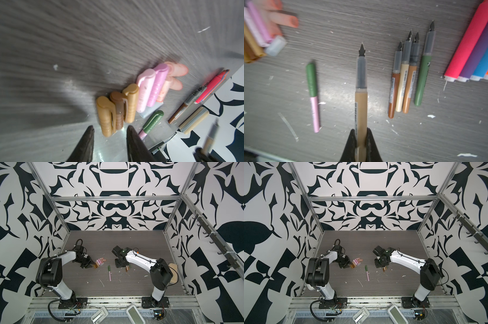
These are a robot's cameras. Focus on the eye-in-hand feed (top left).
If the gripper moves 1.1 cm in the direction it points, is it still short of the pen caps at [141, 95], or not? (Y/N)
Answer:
Y
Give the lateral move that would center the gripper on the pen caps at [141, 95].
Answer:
right 3.5 cm
